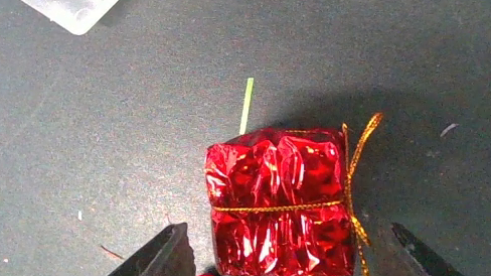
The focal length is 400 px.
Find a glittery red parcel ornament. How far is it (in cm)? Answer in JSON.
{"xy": [284, 222], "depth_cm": 9.1}
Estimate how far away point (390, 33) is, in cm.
11.6
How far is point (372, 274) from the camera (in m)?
0.119
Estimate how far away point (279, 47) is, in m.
0.126
